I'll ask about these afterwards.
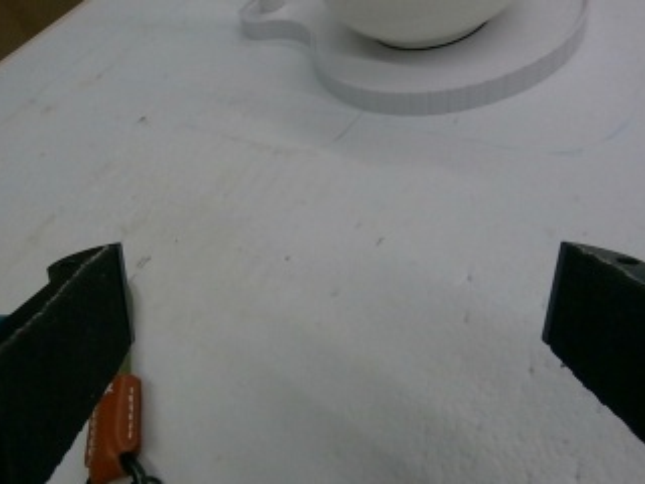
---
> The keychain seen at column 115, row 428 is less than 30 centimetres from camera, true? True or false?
true
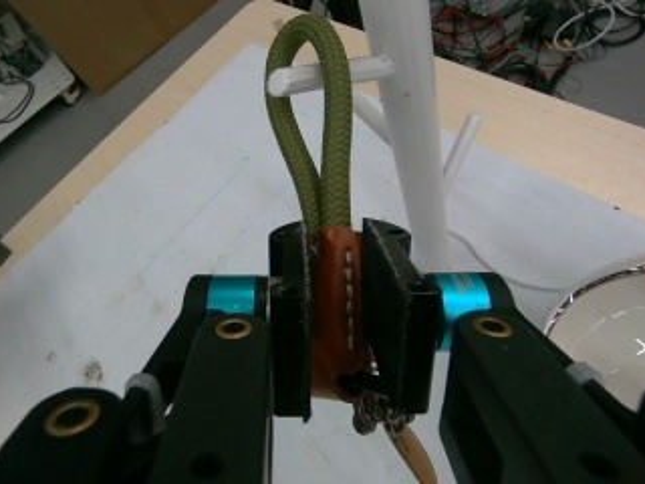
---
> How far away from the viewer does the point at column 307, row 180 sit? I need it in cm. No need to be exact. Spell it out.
twelve centimetres
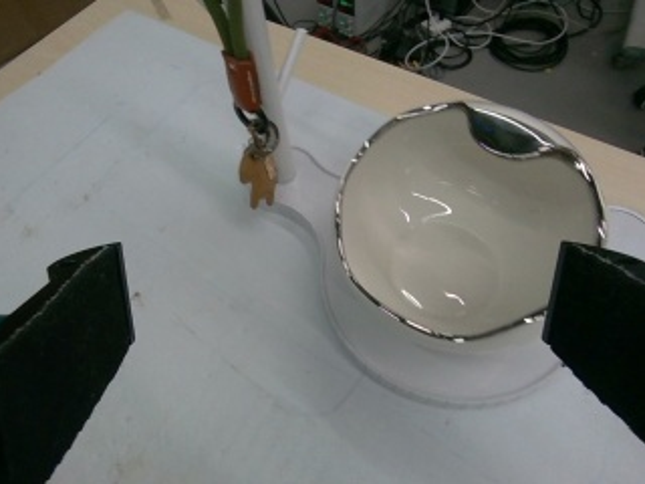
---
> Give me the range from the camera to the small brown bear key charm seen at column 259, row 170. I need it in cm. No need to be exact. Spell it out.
twenty-nine centimetres
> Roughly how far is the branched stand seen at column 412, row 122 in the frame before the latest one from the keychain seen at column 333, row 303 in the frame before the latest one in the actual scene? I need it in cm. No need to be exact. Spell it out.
nine centimetres
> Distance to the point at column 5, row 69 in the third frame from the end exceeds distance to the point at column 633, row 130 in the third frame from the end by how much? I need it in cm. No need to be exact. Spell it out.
twenty-five centimetres
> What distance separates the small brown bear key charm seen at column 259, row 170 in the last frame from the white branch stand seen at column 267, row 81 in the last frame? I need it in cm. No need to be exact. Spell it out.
six centimetres
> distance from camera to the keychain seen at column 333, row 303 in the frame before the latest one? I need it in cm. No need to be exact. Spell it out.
ten centimetres
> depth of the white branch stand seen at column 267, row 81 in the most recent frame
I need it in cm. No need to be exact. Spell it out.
twenty-six centimetres
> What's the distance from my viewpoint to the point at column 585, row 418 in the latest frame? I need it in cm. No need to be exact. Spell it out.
twenty-six centimetres
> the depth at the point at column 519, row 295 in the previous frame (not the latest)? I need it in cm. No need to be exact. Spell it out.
twenty-seven centimetres
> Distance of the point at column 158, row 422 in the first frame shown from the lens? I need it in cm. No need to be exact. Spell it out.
eighteen centimetres
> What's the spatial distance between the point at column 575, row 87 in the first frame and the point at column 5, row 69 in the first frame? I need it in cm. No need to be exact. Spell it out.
fifty-six centimetres
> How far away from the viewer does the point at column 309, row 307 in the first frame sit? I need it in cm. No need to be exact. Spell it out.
nineteen centimetres
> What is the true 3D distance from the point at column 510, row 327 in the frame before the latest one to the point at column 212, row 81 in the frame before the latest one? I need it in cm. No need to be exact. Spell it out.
forty-eight centimetres
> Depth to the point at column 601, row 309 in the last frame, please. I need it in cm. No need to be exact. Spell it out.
eight centimetres
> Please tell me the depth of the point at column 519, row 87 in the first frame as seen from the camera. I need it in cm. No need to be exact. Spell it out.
twenty-five centimetres
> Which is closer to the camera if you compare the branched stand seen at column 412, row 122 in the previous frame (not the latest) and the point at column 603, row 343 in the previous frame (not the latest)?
the branched stand seen at column 412, row 122 in the previous frame (not the latest)
